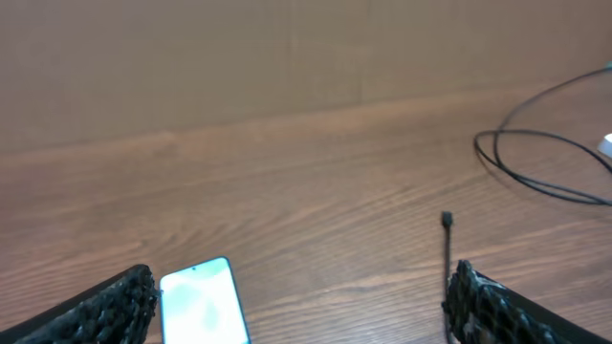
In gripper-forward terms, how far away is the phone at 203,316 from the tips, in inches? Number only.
5.4
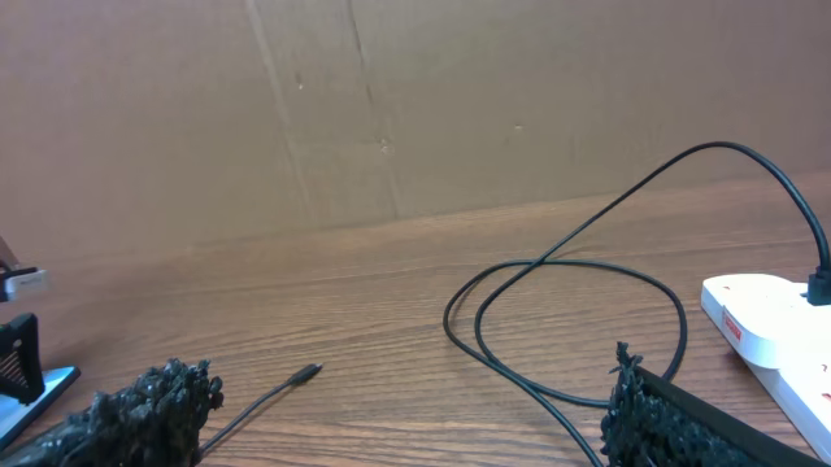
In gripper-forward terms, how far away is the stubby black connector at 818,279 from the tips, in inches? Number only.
6.3
